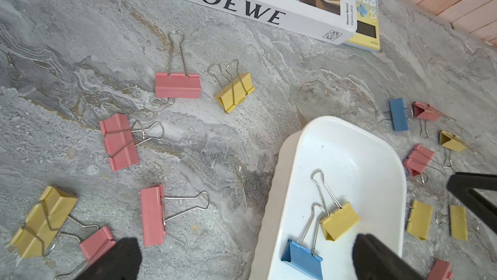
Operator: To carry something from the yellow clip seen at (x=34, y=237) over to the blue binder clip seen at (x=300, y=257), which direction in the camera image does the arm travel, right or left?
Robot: right
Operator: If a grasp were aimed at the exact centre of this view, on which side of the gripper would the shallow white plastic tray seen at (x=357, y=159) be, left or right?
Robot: right
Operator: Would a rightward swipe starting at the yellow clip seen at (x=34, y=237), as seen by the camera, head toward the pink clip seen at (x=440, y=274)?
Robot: yes
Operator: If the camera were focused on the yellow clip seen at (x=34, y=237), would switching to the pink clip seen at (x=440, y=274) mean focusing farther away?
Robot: yes
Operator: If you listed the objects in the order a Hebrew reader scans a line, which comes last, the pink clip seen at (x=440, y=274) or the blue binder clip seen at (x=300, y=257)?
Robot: the blue binder clip
